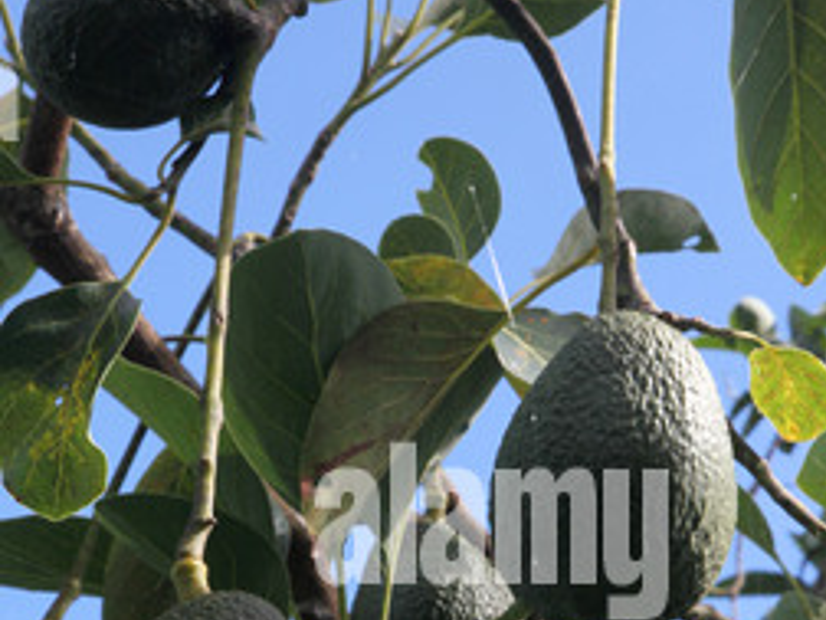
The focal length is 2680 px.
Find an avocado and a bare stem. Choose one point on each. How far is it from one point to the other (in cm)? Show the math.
Avocado: pixel (614, 480), depth ≈ 80.0 cm
Bare stem: pixel (217, 349), depth ≈ 77.7 cm
Difference in the image plane ≈ 12.2 cm
Depth difference = 80.0 − 77.7 = 2.3 cm
Distance = √(difference in the image plane² + depth difference²) = √(12.2² + 2.3²) = 12.4 cm
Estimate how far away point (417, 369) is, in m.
0.861
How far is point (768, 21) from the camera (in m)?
0.989
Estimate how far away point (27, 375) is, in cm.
87.0
